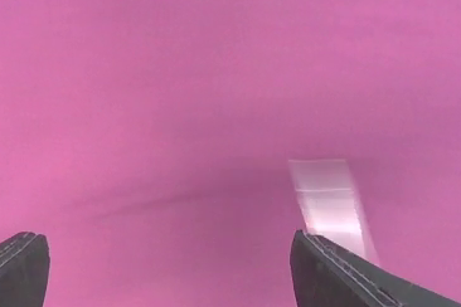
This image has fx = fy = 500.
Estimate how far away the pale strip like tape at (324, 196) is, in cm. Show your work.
Physical span ≈ 4.1 cm
Edge pixels: (303, 218), (359, 202)
Apparent span = √((359 − 303)² + (218 − 202)²) = 58 px
Distance from the camera = focal length × physical span ÷ apparent span = 500 × 4.1 ÷ 58 = 35.3 cm
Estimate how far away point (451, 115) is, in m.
0.346
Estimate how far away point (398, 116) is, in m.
0.340
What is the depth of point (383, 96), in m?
0.337
